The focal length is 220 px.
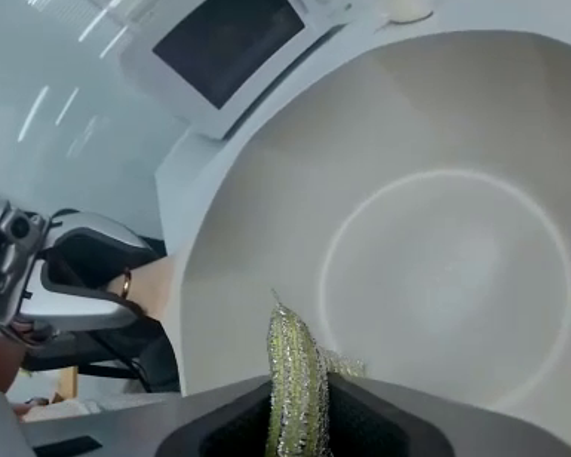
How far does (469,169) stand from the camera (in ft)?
0.47

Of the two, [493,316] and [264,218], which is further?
[264,218]

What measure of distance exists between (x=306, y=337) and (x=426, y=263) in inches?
4.23

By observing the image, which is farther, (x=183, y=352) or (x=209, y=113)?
(x=209, y=113)

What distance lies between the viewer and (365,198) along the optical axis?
187 mm

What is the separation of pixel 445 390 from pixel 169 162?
0.81 meters

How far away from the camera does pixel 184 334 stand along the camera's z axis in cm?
12.7

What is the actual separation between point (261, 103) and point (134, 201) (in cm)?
110.3

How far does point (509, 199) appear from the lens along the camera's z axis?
0.387 feet

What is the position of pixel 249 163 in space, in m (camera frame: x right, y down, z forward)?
(-0.029, -0.052, 0.179)

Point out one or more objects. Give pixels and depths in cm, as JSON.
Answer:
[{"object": "scrubber", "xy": [288, 386], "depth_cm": 7.3}]

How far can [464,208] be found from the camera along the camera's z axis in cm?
13.8

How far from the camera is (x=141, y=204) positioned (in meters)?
1.22

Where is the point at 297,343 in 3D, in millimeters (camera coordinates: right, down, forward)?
(4, 48, 87)

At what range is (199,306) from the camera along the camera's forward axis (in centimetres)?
14.4

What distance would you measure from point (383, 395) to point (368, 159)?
0.17 m

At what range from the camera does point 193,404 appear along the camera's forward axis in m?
0.06

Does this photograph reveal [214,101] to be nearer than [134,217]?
Yes
